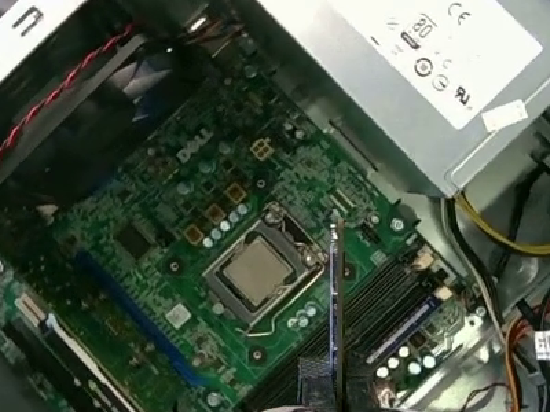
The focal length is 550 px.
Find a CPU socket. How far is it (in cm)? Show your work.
Pixel: (272, 258)
Opposite edges: (226, 307), (302, 231)
Apparent size = √((302 − 226)² + (307 − 231)²) = 107 px
True size ≈ 6.5 cm
Distance = focal length × true size / apparent size = 550 × 6.5 / 107 = 33.4 cm
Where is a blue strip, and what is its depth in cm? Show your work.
Pixel: (83, 258)
Opposite edges: (78, 253), (202, 385)
Apparent size = √((202 − 78)² + (385 − 253)²) = 181 px
True size ≈ 11.2 cm
Distance = focal length × true size / apparent size = 550 × 11.2 / 181 = 34.0 cm
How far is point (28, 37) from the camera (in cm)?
18.7
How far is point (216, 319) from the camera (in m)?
0.338
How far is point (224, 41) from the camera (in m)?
0.314
